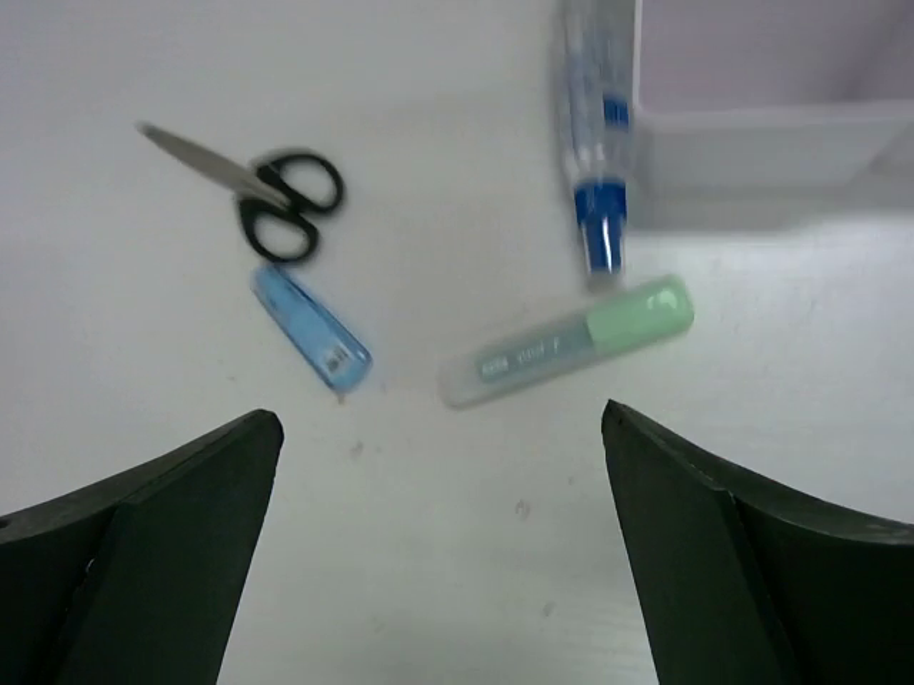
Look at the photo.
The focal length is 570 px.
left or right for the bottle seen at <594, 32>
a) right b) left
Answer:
a
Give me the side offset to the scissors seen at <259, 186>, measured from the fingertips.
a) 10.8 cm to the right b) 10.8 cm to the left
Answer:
b
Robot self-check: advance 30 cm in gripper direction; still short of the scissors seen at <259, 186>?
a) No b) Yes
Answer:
a
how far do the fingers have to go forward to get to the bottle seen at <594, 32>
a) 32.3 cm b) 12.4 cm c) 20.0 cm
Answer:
c
